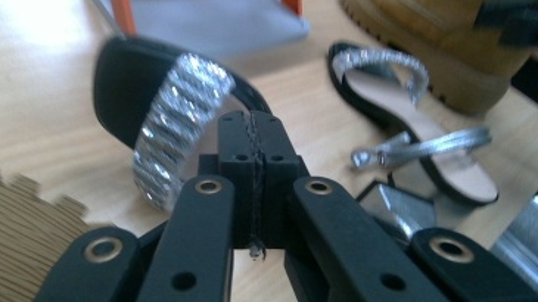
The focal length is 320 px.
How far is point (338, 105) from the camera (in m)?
0.342
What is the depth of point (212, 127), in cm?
16.5
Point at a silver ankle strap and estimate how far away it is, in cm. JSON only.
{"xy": [398, 151], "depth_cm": 24.8}
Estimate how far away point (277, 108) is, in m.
0.312
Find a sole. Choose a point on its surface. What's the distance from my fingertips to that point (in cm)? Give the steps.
Where the fingertips would meet: at (239, 128), depth: about 10.8 cm
Sole: at (469, 90), depth: about 37.6 cm
Forward = object depth - fingertip depth = 37.6 - 10.8 = 26.8 cm
Right of the fingertips: about 28.5 cm
Down from the fingertips: about -5.7 cm
Straight-line distance = sqrt(forward^2 + right^2 + down^2) = sqrt(26.8^2 + 28.5^2 + (-5.7)^2) = 39.5 cm
